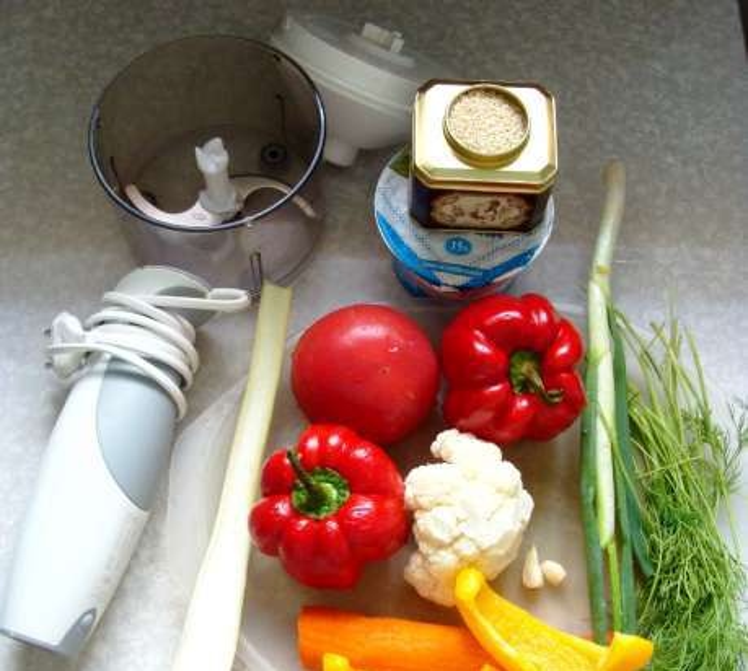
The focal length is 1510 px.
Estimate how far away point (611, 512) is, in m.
0.790
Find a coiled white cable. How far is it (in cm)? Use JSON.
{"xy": [140, 336], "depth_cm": 80.1}
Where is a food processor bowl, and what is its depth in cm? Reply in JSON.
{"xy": [251, 140], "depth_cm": 90.5}
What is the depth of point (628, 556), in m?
0.779
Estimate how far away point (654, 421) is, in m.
0.811
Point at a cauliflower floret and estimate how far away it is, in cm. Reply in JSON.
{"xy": [463, 513], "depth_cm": 75.9}
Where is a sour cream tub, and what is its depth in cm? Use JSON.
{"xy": [448, 248], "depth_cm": 79.7}
